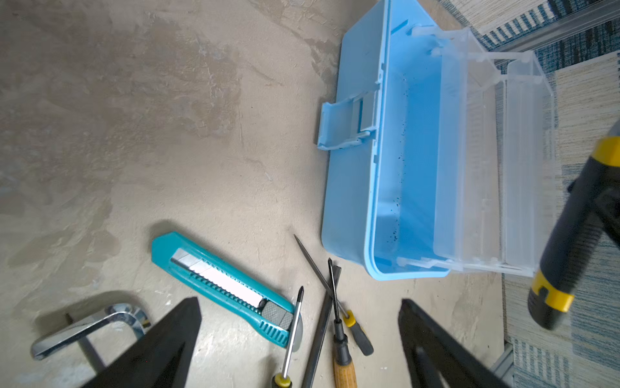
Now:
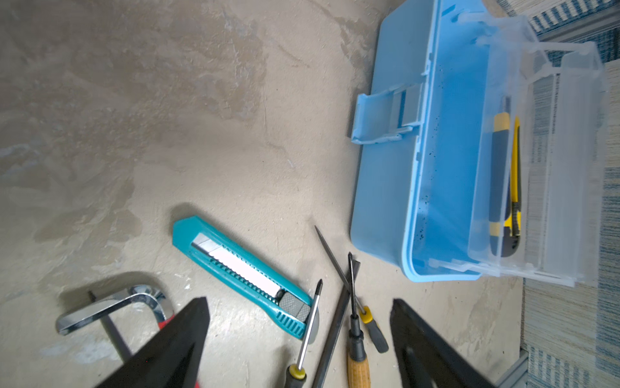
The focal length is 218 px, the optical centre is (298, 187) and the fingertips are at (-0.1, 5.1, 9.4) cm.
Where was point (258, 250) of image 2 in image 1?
[238, 262]
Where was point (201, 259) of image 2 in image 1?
[181, 274]
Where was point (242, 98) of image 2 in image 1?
[218, 117]
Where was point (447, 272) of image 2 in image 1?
[413, 269]
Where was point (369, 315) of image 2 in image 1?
[352, 318]
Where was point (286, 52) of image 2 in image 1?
[260, 72]
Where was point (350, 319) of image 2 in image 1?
[334, 324]
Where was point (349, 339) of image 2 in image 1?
[334, 344]
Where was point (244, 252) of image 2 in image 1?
[225, 264]
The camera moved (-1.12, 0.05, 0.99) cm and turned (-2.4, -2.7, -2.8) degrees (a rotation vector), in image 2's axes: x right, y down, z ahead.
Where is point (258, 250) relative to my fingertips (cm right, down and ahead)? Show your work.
Match in image 1: (238, 262)
Lens distortion: small, but non-square pixels can throw off triangulation
Estimated depth ≈ 18.7 cm
Right of the camera ≈ -3.4 cm
Down from the camera ≈ 5.1 cm
Offset = (right, down, depth) − fingertips = (-3.4, 5.1, 18.7) − (-0.1, 5.1, 9.4) = (-3.3, 0.0, 9.3) cm
Between the fingers? no
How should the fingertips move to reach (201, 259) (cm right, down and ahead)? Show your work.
Match in image 1: (181, 274)
Lens distortion: small
Corrected for the turn = (181, 274) rotated by (2.4, 2.7, 2.8) degrees = (192, 256)
Disparity in x = 192 − 201 = -9 px, too small to triangulate
Estimated depth ≈ 15.4 cm
Right of the camera ≈ -6.8 cm
Down from the camera ≈ 4.8 cm
Offset = (right, down, depth) − fingertips = (-6.8, 4.8, 15.4) − (-0.1, 5.1, 9.4) = (-6.7, -0.3, 6.0) cm
Between the fingers? no
